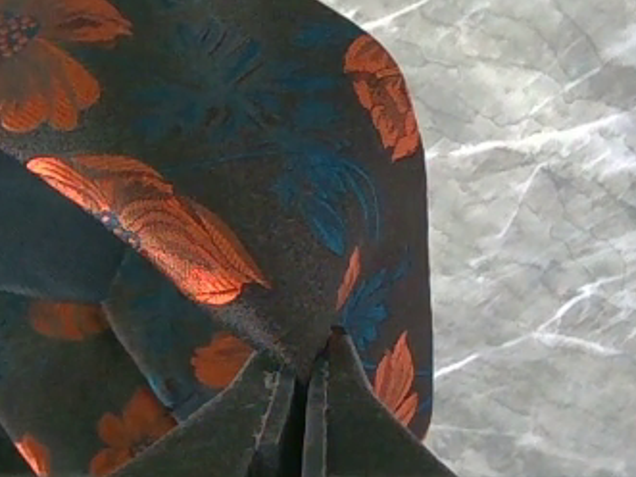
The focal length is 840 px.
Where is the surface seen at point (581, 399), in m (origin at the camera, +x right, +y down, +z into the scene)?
(0.094, 0.057, 0.295)

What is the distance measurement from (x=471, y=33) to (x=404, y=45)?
0.020 meters

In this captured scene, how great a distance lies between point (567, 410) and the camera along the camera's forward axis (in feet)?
0.977

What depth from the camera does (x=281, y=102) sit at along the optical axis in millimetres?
136

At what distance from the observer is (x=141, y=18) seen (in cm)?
14.3

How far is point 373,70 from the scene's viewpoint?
0.149 meters

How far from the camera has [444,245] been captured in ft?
0.903

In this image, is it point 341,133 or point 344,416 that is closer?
point 344,416

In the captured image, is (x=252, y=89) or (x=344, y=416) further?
(x=252, y=89)

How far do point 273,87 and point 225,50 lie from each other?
11 mm

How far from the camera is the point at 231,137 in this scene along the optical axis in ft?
0.427

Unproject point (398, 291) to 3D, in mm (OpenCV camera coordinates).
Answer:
(15, 9, 149)

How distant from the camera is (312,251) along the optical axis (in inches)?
4.89

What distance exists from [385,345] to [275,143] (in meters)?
0.042

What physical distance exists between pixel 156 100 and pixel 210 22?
0.80 inches

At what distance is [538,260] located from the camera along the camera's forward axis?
0.275 metres

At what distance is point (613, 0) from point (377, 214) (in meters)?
0.142

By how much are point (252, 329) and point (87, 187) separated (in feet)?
0.110

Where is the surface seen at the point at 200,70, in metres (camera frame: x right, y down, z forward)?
(-0.019, -0.028, 0.137)

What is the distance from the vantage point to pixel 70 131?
12.9cm
